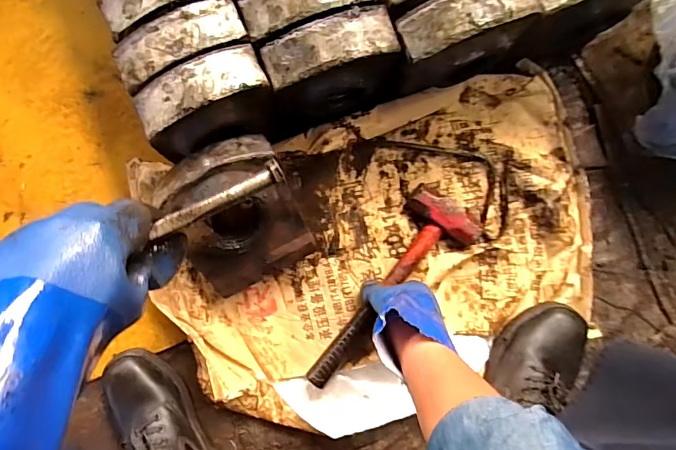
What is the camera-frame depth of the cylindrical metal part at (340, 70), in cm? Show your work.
Opposite edges: (272, 88), (400, 43)
Actual size across the line of sight: about 18.3 cm
Size in the image = sqrt((400 - 272)^2 + (88 - 43)^2) = 136 px
Focal length: about 450 px
Distance = focal length * actual size / size in the image = 450 * 18.3 / 136 = 60.6 cm
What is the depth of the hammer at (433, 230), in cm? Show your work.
Opposite edges: (306, 378), (473, 218)
Actual size across the line of sight: about 33.4 cm
Size in the image = sqrt((473 - 306)^2 + (378 - 218)^2) = 231 px
Distance = focal length * actual size / size in the image = 450 * 33.4 / 231 = 65.1 cm
